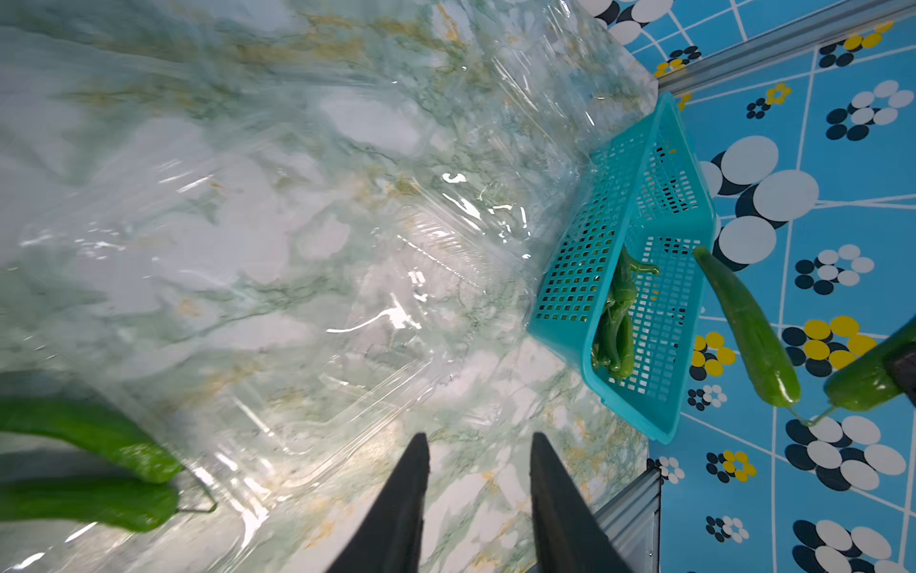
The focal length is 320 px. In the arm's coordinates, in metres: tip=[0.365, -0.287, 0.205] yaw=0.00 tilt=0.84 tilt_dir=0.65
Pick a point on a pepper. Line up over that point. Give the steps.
Pepper: at (109, 428)
Where the gripper would land: (305, 345)
Error right in the picture ~ -0.093 m
Error up in the picture ~ -0.021 m
Picture right, in the arm's axes = (cos(yaw), sin(yaw)) = (cos(0.00), sin(0.00)) = (1.000, 0.000)
Picture up, in the arm's axes = (-sin(yaw), cos(yaw)) = (0.000, 1.000)
Move = error right * picture right + error up * picture up = -0.093 * (1.000, 0.000) + (-0.021) * (0.000, 1.000) = (-0.093, -0.021) m
New position = tip + move = (0.365, -0.287) + (-0.093, -0.021) = (0.272, -0.308) m
Length of the move = sqrt((-0.093)**2 + (-0.021)**2) = 0.095 m
Already lined up (within 0.02 m)? 0.095 >= 0.02, so no
